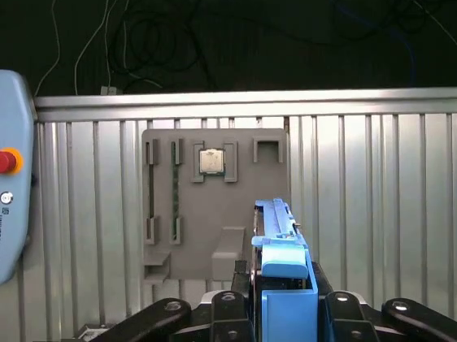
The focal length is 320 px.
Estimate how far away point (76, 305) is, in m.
0.47
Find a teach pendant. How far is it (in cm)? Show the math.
Location: (13, 188)
Edges: (18, 73), (18, 258)
Size in the image = 258 - 73 = 185 px
Actual size: about 25.5 cm
Distance = focal length * actual size / size in the image = 320 * 25.5 / 185 = 44.1 cm
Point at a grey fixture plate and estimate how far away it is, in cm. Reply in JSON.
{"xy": [244, 209], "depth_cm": 46.1}
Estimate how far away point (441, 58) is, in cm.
131.2
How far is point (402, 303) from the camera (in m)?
0.10
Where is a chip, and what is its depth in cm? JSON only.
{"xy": [213, 162], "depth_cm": 44.8}
